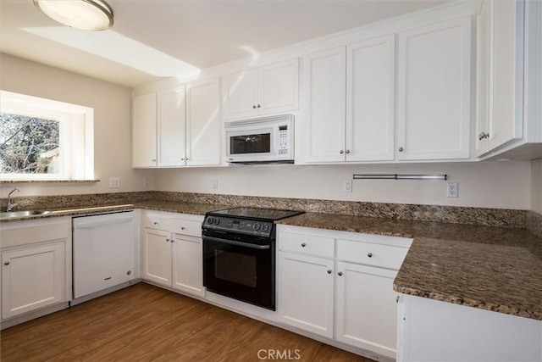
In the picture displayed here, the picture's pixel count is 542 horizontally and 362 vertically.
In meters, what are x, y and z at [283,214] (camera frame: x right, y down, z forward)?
(0.11, 0.29, 2.41)

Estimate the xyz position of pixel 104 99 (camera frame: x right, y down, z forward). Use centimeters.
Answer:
(-199, -97, 332)

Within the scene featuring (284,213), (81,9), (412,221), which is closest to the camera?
(81,9)

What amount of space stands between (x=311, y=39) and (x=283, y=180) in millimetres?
1288

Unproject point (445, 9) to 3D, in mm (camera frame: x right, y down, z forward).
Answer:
(1132, -1108, 1796)

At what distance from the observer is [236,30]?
2.13 m

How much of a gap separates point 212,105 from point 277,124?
32.9 inches

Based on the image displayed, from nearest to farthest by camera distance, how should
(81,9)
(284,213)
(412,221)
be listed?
1. (81,9)
2. (412,221)
3. (284,213)

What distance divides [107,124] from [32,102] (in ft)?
2.34

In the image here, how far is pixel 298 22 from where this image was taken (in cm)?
203

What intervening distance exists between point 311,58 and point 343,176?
104cm

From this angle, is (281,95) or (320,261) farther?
(281,95)

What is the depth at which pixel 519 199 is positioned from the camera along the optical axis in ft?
6.13

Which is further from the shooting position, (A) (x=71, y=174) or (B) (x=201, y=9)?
(A) (x=71, y=174)

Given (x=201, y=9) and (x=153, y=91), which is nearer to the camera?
(x=201, y=9)

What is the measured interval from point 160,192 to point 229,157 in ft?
5.41

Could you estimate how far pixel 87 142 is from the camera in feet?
10.6

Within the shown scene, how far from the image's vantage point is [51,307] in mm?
2455

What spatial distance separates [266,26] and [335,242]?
166cm

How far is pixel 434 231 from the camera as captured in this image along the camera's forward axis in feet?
5.78

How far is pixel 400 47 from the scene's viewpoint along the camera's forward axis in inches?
76.1

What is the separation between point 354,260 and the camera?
185cm

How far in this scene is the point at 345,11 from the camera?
1883mm
